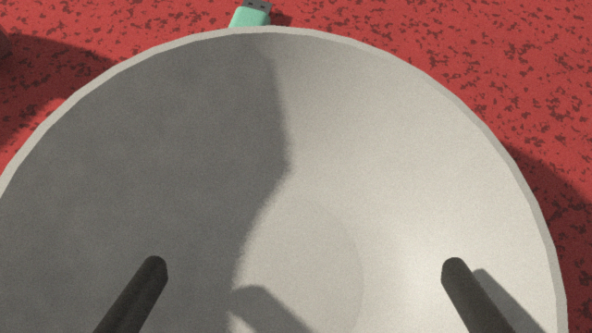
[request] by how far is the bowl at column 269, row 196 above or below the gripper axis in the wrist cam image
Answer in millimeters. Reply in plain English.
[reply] In the wrist view, the vertical jog that puts the tool tip in line with the bowl is 10 mm up.
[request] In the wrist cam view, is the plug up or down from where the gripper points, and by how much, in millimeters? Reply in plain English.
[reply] Relative to where the jaws point in the wrist view, the plug is 81 mm up.
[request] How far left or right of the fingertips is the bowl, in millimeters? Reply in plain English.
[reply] With respect to the gripper tips, the lateral displacement of the bowl is 14 mm left.
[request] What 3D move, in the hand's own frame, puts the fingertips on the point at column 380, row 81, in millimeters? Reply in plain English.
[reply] In the tool frame, the point at column 380, row 81 is offset from the fingertips by 27 mm right, 55 mm up and 35 mm forward.
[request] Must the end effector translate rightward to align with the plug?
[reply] no
